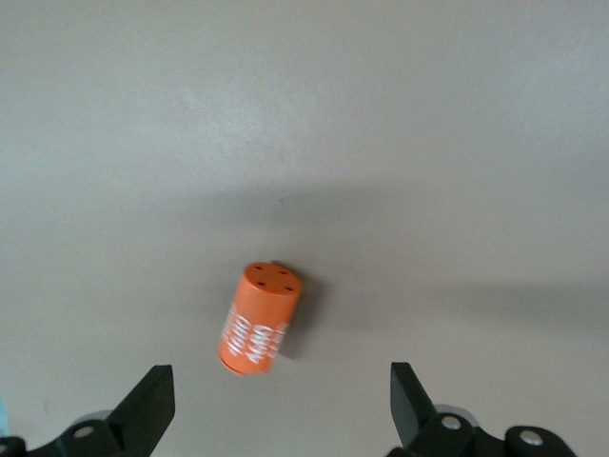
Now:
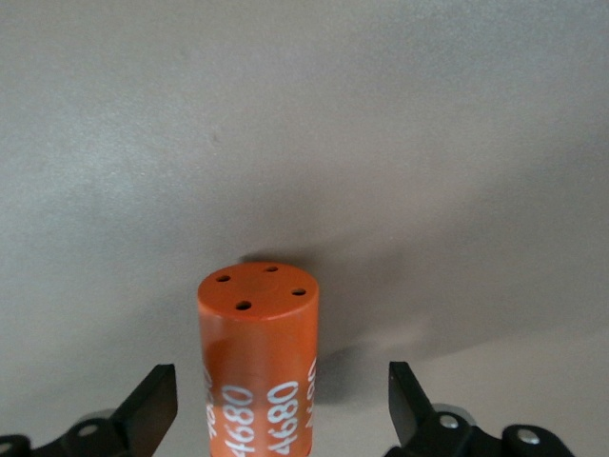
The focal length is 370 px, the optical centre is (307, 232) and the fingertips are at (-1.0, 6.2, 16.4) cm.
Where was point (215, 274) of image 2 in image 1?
[255, 264]
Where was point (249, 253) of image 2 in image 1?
[277, 260]
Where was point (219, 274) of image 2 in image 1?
[257, 265]
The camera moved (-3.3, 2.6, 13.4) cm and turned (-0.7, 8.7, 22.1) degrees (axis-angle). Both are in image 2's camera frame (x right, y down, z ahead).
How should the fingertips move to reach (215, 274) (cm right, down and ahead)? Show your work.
Match in image 1: (255, 264)
Lens distortion: small, but the parallax is too slight for a reliable depth
Estimated depth ≈ 14.6 cm
Right of the camera = (x − centre x) × depth ÷ focal length = (215 − 307) × 14.6 ÷ 370 = -3.6 cm
Down from the camera = (y − centre y) × depth ÷ focal length = (274 − 232) × 14.6 ÷ 370 = 1.7 cm
From the fingertips = (right, down, depth) − fingertips = (-3.6, 1.7, 14.6) − (-1.0, 6.2, 16.4) = (-2.6, -4.5, -1.8) cm
If I closed now, would that point be between the fingertips? no
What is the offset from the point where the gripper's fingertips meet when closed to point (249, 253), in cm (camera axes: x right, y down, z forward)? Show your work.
Match in image 1: (277, 260)
Lens distortion: small
Without the rotation = (277, 260) rotated by (0.7, -8.7, -22.1) degrees = (233, 276)
Disparity in y = 276 − 253 = 23 px
Pixels from centre = 276 − 232 = 44 px
Depth = (focal length × move down − pixels from centre × move ahead) ÷ disparity = (370 × 2.6 − 44 × 13.4) ÷ 23 = (962 − 589.6) ÷ 23 = 372.4 ÷ 23 = 16.2 cm
Right of the camera = (x − centre x) × depth ÷ focal length = (249 − 307) × 16.2 ÷ 370 = -2.5 cm
Down from the camera = (y − centre y) × depth ÷ focal length = (253 − 232) × 16.2 ÷ 370 = 0.9 cm
From the fingertips = (right, down, depth) − fingertips = (-2.5, 0.9, 16.2) − (-1.0, 6.2, 16.4) = (-1.5, -5.3, -0.2) cm
If I closed now, would that point be between the fingertips? no
